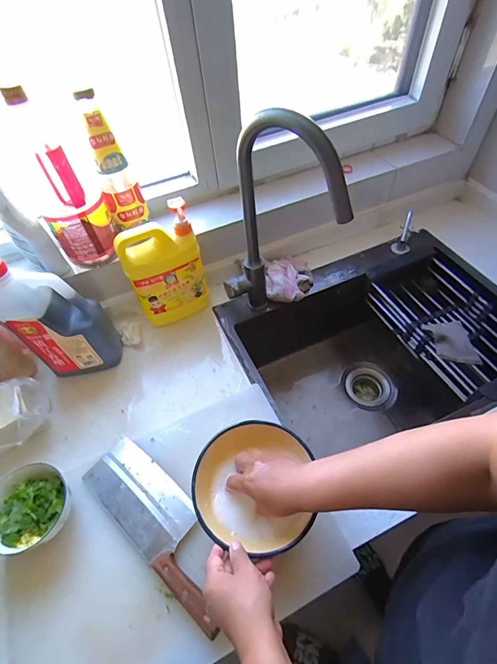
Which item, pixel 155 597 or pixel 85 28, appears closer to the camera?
pixel 155 597

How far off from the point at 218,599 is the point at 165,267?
0.517 metres

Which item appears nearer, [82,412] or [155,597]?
[155,597]

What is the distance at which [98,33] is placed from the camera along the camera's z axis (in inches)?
24.35

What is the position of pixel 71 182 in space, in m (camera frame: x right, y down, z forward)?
(-0.286, -0.242, 0.555)

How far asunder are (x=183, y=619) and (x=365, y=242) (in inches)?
33.21

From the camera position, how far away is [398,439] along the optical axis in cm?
37.0

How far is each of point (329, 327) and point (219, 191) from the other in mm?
443

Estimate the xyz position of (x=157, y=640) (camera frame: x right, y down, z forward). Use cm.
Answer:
(-11.6, 39.4, 44.0)

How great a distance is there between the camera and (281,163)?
0.791 metres

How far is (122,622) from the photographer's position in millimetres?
453

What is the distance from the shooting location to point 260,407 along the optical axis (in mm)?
612

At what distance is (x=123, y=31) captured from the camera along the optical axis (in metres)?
0.607

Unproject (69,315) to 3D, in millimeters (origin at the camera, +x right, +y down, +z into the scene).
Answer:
(-317, -29, 608)

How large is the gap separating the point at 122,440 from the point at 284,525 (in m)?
0.304

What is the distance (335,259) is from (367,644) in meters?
1.073

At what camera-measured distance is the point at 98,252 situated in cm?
65.7

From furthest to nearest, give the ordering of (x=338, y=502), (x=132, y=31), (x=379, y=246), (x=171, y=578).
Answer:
1. (x=379, y=246)
2. (x=132, y=31)
3. (x=171, y=578)
4. (x=338, y=502)

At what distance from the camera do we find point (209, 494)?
49.3 cm

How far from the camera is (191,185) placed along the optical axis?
0.783 metres

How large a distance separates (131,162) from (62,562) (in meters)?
0.774

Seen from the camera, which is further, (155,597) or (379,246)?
(379,246)

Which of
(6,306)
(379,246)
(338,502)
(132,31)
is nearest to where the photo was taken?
(338,502)
